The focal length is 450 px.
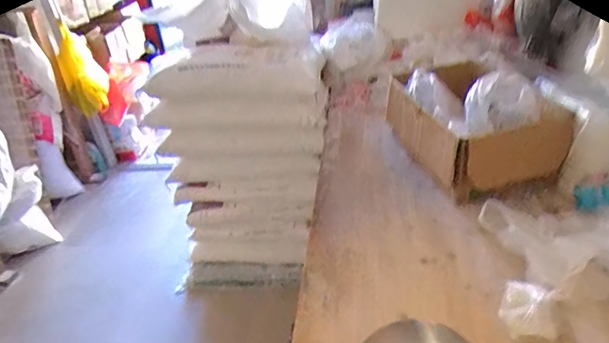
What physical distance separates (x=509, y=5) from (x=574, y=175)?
873 mm

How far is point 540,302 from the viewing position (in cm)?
90.8

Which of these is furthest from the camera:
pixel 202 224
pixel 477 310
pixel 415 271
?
pixel 202 224

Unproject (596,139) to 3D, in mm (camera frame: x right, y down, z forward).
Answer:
(760, -84, 1183)

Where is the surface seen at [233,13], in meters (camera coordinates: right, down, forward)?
(-0.292, -0.649, 1.867)

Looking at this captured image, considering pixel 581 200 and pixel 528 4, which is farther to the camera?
pixel 528 4

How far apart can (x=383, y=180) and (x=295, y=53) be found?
0.856 m

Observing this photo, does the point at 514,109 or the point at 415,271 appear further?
the point at 514,109

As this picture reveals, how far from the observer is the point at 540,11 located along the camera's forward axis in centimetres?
151.3

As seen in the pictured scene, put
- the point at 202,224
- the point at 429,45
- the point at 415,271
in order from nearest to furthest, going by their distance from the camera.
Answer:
the point at 415,271
the point at 429,45
the point at 202,224

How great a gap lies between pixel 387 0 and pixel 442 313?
5.328ft

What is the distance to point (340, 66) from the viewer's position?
81.36 inches

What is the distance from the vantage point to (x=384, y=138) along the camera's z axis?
1.728 metres

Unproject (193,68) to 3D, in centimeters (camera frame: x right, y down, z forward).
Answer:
(-47.1, -43.9, 193.3)

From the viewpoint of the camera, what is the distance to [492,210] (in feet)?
3.755

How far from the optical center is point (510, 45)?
6.010 ft

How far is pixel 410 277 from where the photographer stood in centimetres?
108.3

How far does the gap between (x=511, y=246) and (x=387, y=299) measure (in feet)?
1.061

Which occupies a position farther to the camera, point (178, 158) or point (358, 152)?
point (178, 158)

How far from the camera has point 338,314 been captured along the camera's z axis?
1.027m

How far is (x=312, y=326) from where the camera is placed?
3.290 feet

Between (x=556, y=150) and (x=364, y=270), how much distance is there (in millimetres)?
623

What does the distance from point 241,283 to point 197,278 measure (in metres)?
0.240
